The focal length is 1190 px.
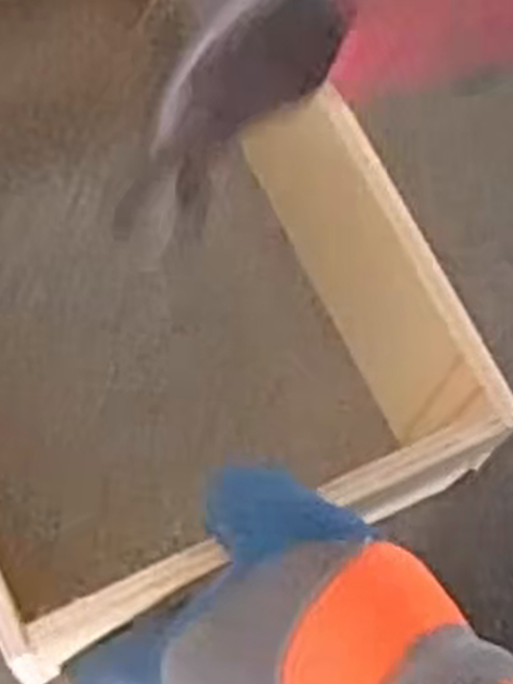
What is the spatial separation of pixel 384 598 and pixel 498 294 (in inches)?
9.70

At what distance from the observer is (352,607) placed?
0.375 m

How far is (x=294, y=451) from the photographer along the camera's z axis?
54.5cm

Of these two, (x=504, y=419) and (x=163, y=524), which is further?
(x=163, y=524)

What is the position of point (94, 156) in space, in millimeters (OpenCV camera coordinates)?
(-81, -93, 589)

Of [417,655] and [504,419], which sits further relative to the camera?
[504,419]

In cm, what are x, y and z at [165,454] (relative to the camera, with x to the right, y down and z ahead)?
(-4.1, 5.1, 53.7)

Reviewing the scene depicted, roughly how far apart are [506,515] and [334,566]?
0.197 m

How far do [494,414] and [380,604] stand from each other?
97 millimetres

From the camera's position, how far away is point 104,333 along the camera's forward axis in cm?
55.5

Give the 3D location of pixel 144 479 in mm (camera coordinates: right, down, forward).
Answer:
(-50, 62, 532)

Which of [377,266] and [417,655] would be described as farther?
[377,266]

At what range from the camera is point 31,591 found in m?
0.507

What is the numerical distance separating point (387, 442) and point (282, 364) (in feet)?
0.197

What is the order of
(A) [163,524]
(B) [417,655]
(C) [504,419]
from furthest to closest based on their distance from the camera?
1. (A) [163,524]
2. (C) [504,419]
3. (B) [417,655]

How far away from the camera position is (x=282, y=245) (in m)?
0.566

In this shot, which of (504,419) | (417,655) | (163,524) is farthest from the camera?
(163,524)

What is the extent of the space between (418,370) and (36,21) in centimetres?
27.5

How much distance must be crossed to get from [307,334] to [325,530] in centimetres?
19.3

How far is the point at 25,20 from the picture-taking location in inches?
24.48

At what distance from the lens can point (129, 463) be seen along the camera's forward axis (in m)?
0.534

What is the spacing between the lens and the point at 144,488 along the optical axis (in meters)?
0.531

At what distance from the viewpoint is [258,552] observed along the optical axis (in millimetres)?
386
